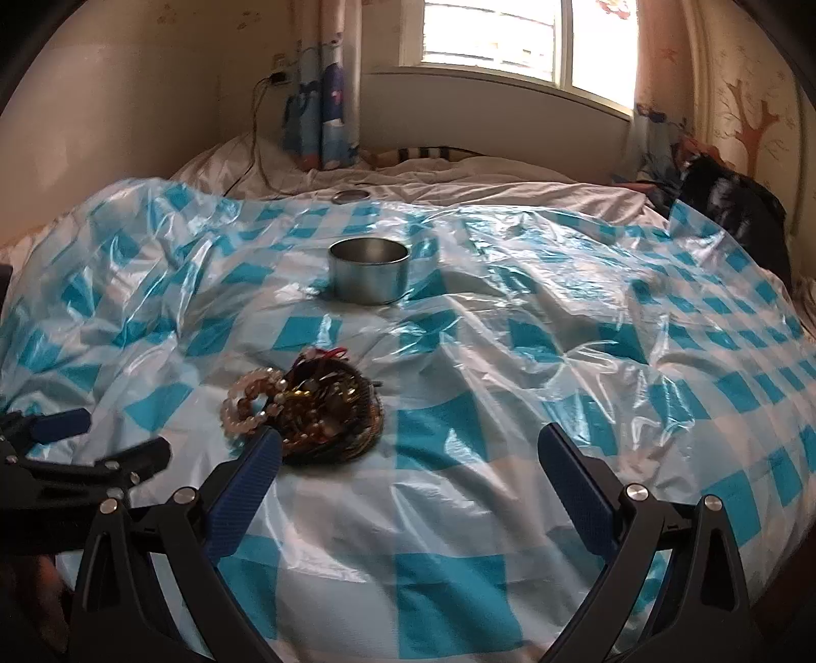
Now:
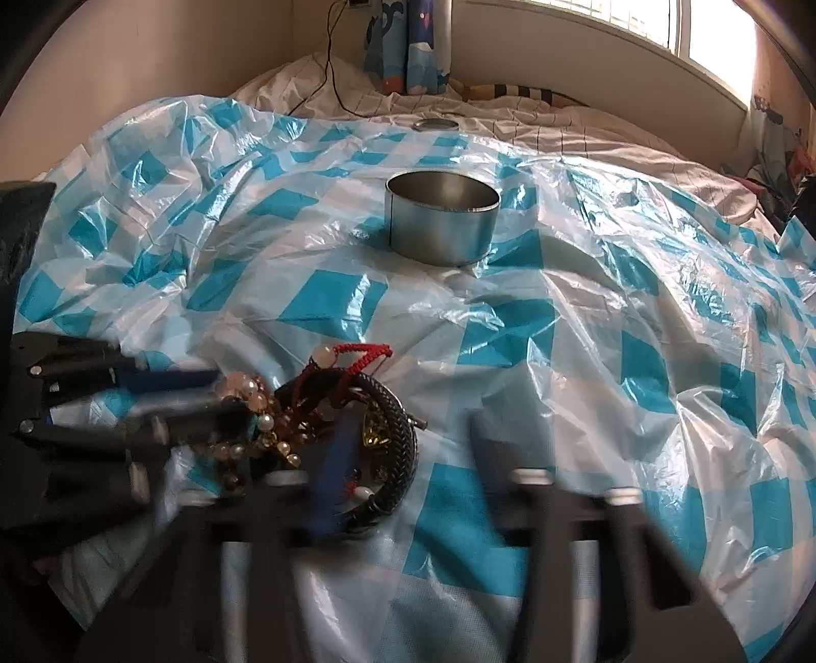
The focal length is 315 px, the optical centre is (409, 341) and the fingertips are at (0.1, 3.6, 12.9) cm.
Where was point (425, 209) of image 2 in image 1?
[359, 266]
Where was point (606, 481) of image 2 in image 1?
[509, 396]
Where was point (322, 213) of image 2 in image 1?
[281, 279]
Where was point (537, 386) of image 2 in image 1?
[450, 354]
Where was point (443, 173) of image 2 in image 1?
[365, 238]
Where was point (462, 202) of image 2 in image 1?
[383, 258]
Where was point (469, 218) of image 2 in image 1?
[390, 268]
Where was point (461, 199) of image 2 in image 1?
[381, 256]
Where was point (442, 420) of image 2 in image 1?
[397, 388]
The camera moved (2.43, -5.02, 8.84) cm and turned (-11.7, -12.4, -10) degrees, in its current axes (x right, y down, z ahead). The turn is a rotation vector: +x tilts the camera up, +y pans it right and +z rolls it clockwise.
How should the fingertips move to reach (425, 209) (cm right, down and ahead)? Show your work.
Same point in image 1: (359, 266)
Lens distortion: too large to triangulate
Depth ≈ 21.8 cm
Right of the camera ≈ 1.2 cm
Down from the camera ≈ -9.8 cm
Offset = (right, down, depth) - fingertips = (1.2, -9.8, 21.8) - (0.1, 3.6, 12.9) = (1.1, -13.4, 8.9) cm
If I closed now, would that point be between the fingertips? no
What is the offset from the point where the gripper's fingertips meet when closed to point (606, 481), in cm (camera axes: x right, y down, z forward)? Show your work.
Same point in image 1: (509, 396)
Lens distortion: too large to triangulate
Depth ≈ 11.1 cm
Right of the camera ≈ 8.9 cm
Down from the camera ≈ 6.3 cm
Offset = (right, down, depth) - fingertips = (8.9, 6.3, 11.1) - (0.1, 3.6, 12.9) = (8.8, 2.7, -1.8) cm
If I closed now, would that point be between the fingertips? no
